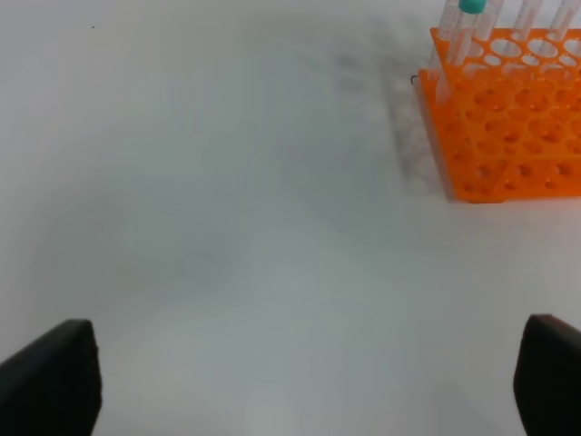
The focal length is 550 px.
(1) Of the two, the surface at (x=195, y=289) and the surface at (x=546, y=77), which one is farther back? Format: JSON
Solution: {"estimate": "surface at (x=546, y=77)"}
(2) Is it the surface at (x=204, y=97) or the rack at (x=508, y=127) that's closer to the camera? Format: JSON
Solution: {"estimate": "rack at (x=508, y=127)"}
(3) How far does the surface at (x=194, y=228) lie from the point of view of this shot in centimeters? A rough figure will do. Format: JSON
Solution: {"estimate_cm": 29}
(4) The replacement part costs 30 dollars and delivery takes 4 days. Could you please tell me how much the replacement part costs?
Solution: The replacement part costs 30 dollars.
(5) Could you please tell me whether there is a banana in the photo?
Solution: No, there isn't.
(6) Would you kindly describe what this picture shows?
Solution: An orange rack holding clear tubes, one with a teal top, stands on a pale table, with two black gripper fingers at the lower corners.
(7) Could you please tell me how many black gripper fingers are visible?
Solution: Two gripper fingers
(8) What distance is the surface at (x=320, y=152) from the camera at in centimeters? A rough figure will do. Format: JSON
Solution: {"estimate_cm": 33}
